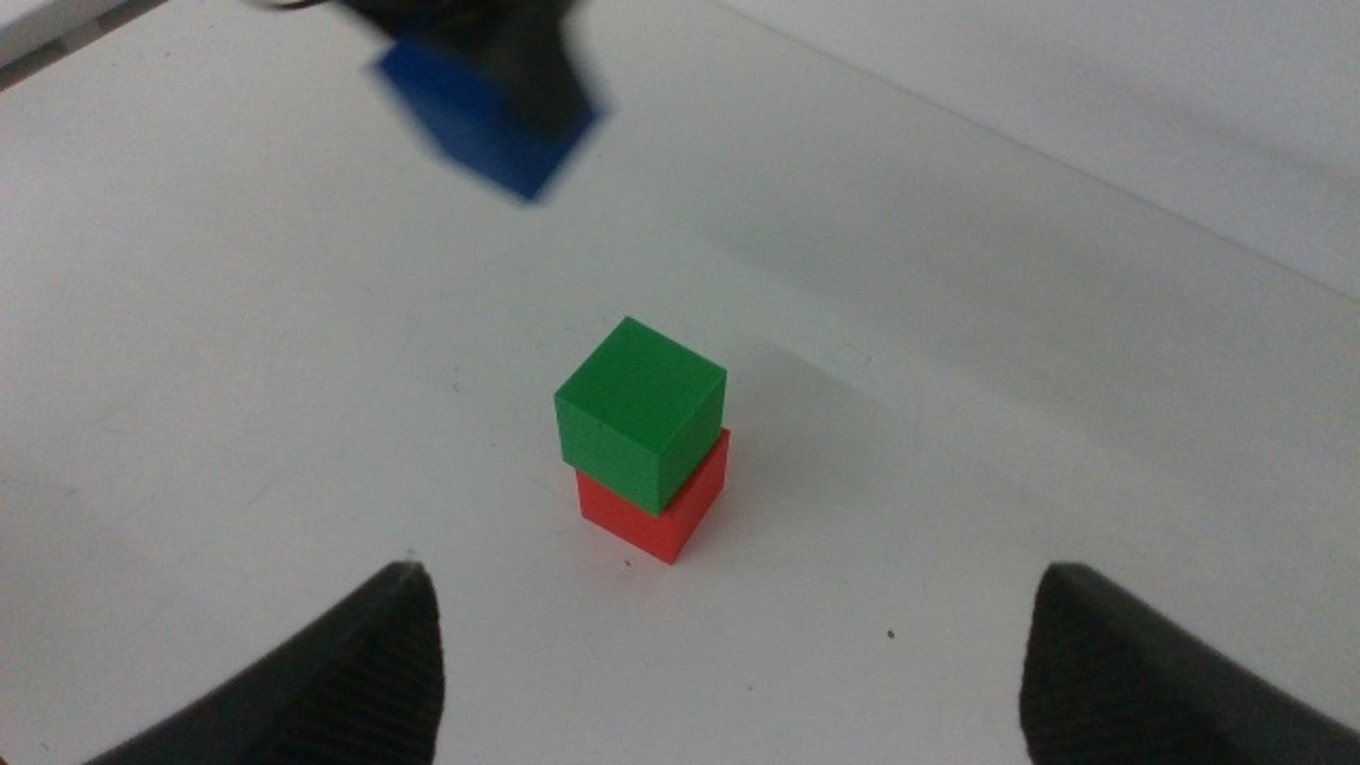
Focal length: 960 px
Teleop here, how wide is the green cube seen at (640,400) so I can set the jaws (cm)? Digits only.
6.6
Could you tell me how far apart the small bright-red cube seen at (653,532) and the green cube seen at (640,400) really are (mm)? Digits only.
81
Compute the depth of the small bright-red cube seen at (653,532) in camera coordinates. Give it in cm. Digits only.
42.9
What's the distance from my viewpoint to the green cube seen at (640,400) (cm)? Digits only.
37.4
